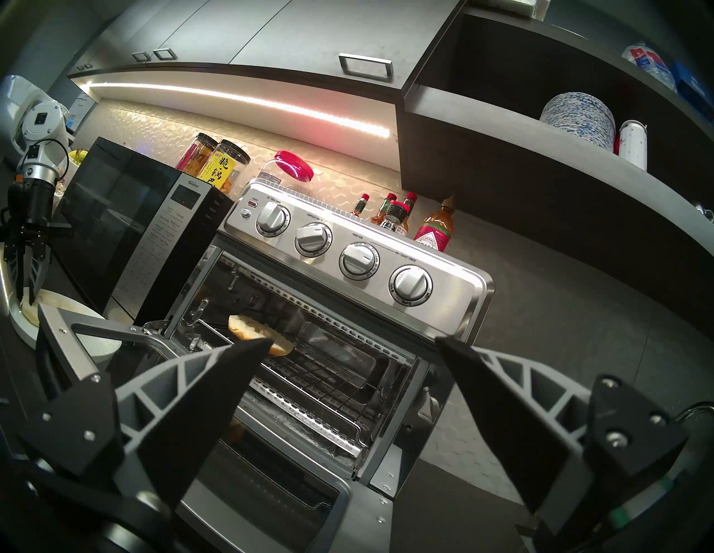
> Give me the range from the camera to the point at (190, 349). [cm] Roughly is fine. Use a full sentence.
The point at (190, 349) lies at roughly 38 centimetres from the camera.
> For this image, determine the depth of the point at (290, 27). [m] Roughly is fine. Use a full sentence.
Seen from the camera, the point at (290, 27) lies at a depth of 0.57 metres.
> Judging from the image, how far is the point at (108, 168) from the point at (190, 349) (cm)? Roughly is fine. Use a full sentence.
Between the point at (108, 168) and the point at (190, 349), the distance is 47 centimetres.
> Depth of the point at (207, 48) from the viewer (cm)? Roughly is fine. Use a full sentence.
In this image, the depth of the point at (207, 48) is roughly 64 centimetres.
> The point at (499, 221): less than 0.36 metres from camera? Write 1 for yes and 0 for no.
0
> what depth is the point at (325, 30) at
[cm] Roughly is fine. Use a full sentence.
Looking through the camera, the point at (325, 30) is about 54 centimetres away.
